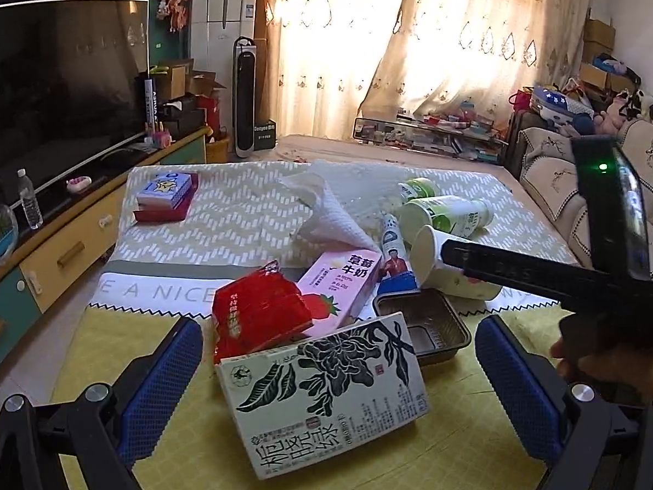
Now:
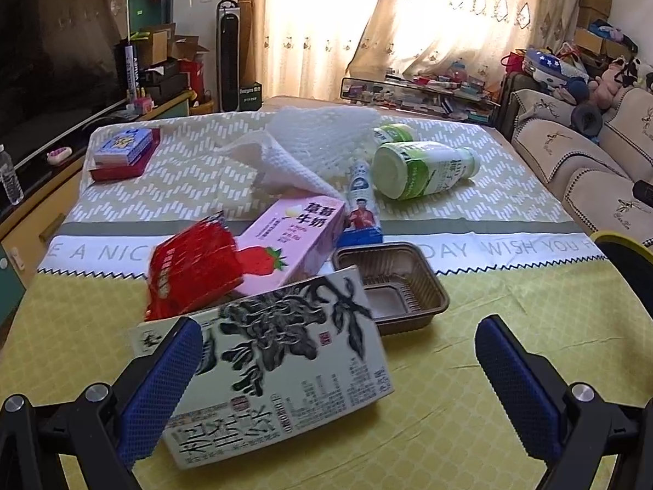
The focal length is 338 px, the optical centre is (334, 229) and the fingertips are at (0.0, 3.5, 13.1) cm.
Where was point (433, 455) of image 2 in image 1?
[460, 463]
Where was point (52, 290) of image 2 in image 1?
[108, 325]
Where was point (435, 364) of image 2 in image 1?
[459, 390]
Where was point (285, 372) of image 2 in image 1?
[349, 397]
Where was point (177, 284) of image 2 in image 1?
[248, 326]
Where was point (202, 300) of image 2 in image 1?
[274, 340]
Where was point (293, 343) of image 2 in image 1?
[355, 373]
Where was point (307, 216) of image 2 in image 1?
[351, 267]
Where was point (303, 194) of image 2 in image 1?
[345, 247]
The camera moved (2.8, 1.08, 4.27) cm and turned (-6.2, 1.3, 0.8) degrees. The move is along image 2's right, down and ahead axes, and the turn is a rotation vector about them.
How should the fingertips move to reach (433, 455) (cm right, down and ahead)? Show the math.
Match in image 1: (460, 463)
Lens distortion: too large to triangulate
Estimated depth ≈ 15.0 cm
Right of the camera ≈ 5.5 cm
Down from the camera ≈ 12.5 cm
Offset = (right, down, depth) - fingertips = (5.5, 12.5, 15.0) - (0.0, 3.5, 13.1) = (5.5, 9.0, 1.9) cm
Is that point where the fingertips would close? no
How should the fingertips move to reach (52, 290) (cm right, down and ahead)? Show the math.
Match in image 1: (108, 325)
Lens distortion: too large to triangulate
Estimated depth ≈ 20.2 cm
Right of the camera ≈ -23.2 cm
Down from the camera ≈ 5.0 cm
Offset = (right, down, depth) - fingertips = (-23.2, 5.0, 20.2) - (0.0, 3.5, 13.1) = (-23.2, 1.5, 7.1) cm
Is that point where the fingertips would close? no
